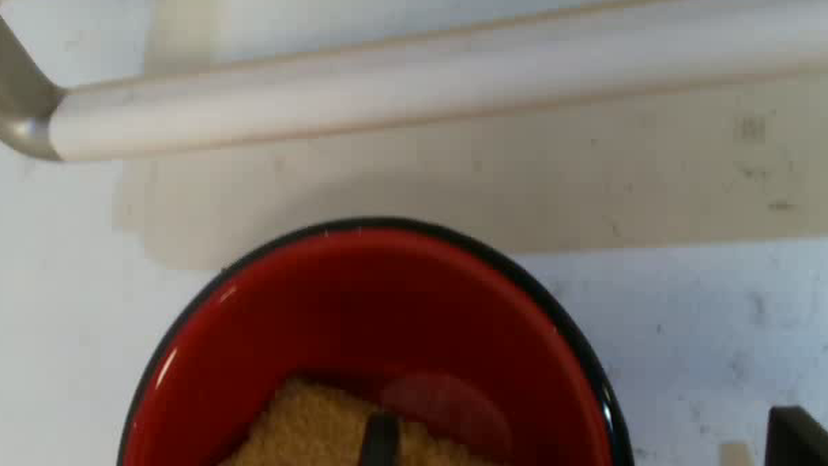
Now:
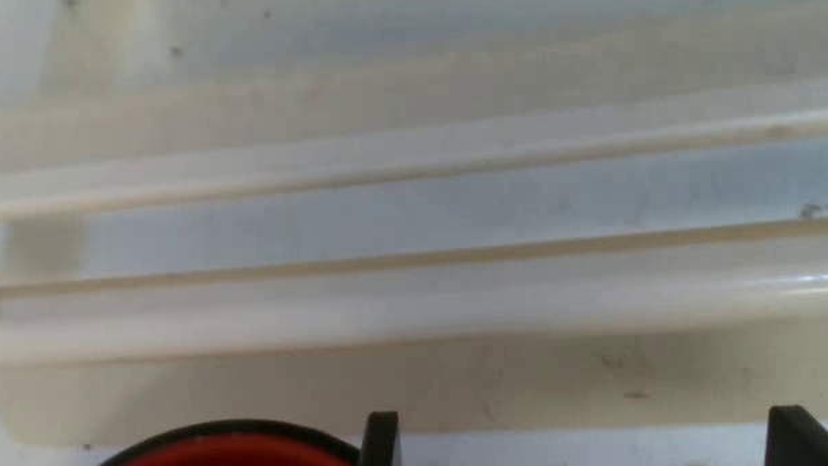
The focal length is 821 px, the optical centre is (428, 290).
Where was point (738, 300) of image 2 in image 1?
out of view
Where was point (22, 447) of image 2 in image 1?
[165, 269]
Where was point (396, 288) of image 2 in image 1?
[525, 45]
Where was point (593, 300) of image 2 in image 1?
[742, 42]
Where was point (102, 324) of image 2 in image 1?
[233, 101]
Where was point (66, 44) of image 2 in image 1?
out of view
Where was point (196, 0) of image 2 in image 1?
out of view
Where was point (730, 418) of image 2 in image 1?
out of view
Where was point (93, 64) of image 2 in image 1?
out of view
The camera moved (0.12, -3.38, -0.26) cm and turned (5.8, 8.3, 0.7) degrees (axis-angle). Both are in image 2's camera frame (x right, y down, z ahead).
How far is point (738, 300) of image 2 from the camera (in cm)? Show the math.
In image 1: out of view, so can't triangulate
Depth ~ 17.0 cm
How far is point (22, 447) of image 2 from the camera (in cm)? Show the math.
In image 1: (165, 269)
Lens distortion: small
Corrected for the turn = (165, 269) rotated by (-5.8, -8.3, -0.7) degrees = (26, 358)
Disparity in y = 358 - 447 = -89 px
Pixels from centre = 358 - 290 = 68 px
Depth = (focal length * move down - pixels from centre * move ahead) / disparity = (821 * (-3.38) - 68 * (-0.26)) / (-89) = (-2774.98 - (-17.68)) / (-89) = -2757.3 / (-89) = 31.0 cm
